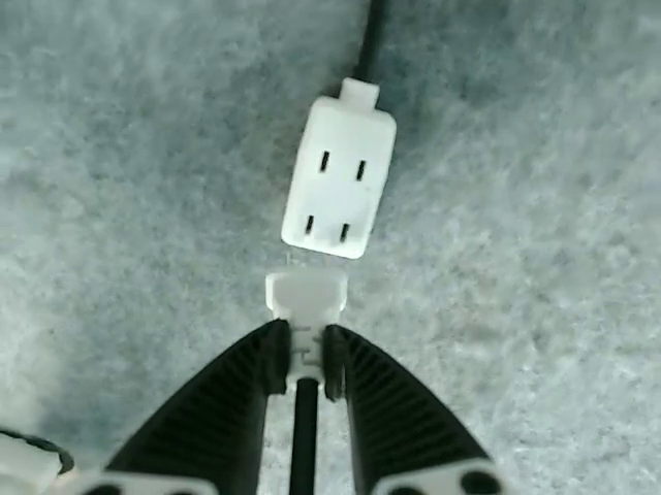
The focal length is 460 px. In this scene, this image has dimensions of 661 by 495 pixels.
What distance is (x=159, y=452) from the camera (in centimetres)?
8.1

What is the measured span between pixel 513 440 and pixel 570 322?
6.8 cm

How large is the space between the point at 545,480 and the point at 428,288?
13.1 centimetres

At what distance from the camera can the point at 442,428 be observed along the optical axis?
0.088m

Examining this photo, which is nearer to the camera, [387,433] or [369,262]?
[387,433]

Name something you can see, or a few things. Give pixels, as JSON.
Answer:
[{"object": "white two-prong plug", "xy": [307, 294]}]

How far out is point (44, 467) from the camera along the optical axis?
21.4cm

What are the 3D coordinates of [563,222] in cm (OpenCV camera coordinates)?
(8.3, -1.0, 17.7)

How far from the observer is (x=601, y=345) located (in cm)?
20.2

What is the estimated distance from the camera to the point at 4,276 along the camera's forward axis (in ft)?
0.594

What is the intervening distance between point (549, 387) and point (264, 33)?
0.187 meters

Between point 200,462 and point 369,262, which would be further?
point 369,262

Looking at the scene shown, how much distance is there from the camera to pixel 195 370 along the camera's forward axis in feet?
0.660

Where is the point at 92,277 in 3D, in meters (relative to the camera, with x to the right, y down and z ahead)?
(-0.098, 0.012, 0.182)

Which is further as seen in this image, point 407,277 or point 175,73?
point 407,277

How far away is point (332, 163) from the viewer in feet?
0.497

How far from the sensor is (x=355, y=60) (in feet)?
0.498
